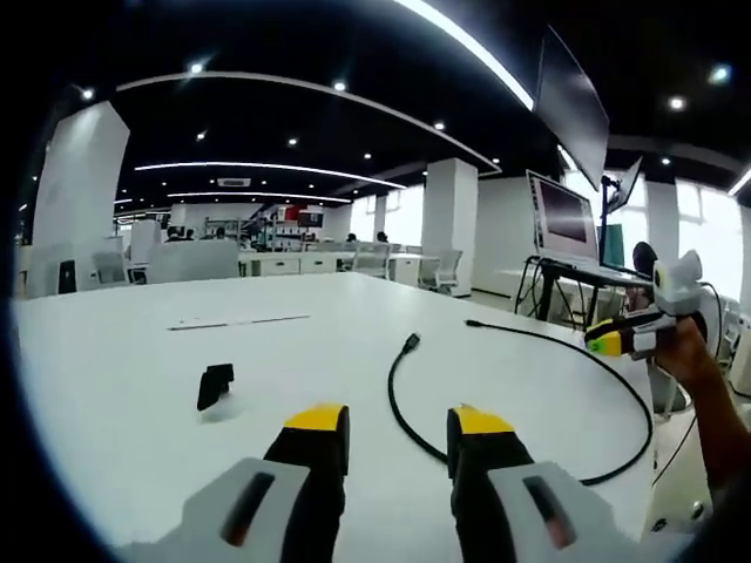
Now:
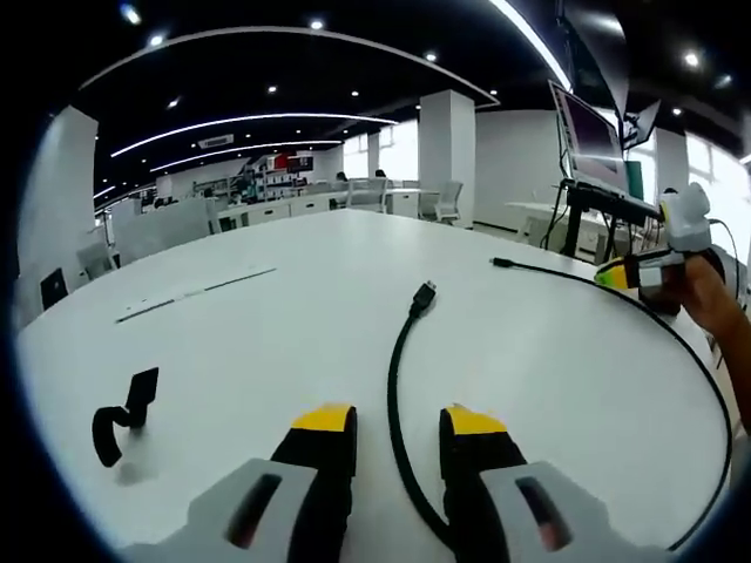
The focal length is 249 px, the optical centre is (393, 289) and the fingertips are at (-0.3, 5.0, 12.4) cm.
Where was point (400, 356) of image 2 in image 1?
[393, 378]
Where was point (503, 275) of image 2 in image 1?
[475, 332]
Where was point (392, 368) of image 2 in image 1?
[389, 386]
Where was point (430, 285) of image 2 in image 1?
[417, 334]
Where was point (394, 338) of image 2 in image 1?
[390, 366]
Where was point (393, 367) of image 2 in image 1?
[390, 385]
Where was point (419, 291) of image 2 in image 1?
[409, 337]
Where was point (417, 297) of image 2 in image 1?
[408, 341]
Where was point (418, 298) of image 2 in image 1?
[408, 341]
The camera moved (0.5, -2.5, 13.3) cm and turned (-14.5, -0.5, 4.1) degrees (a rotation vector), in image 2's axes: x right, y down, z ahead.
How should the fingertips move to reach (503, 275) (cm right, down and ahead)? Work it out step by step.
In image 1: (475, 332)
Lens distortion: too large to triangulate
Estimated depth: about 30.6 cm
Right of the camera: about 14.7 cm
Down from the camera: about -1.9 cm
Offset = (right, down, depth) - fingertips = (14.7, -1.9, 30.6) - (-0.3, 5.0, 12.4) = (15.0, -6.9, 18.2) cm
Between the fingers? no
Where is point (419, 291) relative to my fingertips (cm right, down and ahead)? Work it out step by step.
In image 1: (409, 337)
Lens distortion: too large to triangulate
Estimated depth: about 23.1 cm
Right of the camera = (x - centre x) * depth / focal length = (419 - 393) * 23.1 / 249 = 2.4 cm
Down from the camera = (y - centre y) * depth / focal length = (291 - 289) * 23.1 / 249 = 0.2 cm
Offset = (right, down, depth) - fingertips = (2.4, 0.2, 23.1) - (-0.3, 5.0, 12.4) = (2.7, -4.8, 10.7) cm
Between the fingers? no
